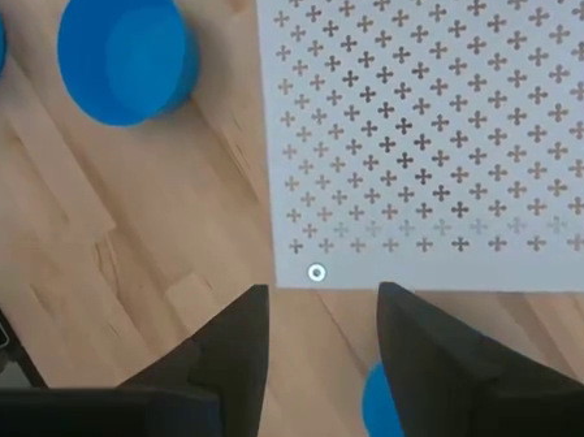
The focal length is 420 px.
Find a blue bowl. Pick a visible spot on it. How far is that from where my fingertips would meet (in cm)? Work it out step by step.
Where the fingertips would meet: pixel (326, 300), depth ≈ 10.9 cm
Blue bowl: pixel (129, 56), depth ≈ 37.3 cm
Forward = object depth - fingertip depth = 37.3 - 10.9 = 26.4 cm
Right of the fingertips ≈ -15.0 cm
Down from the fingertips ≈ -17.3 cm
Total distance = sqrt(forward^2 + right^2 + down^2) = sqrt(26.4^2 + (-15.0)^2 + (-17.3)^2) = 34.9 cm
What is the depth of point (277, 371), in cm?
38.5
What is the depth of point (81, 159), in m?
0.41
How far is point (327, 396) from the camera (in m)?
0.38
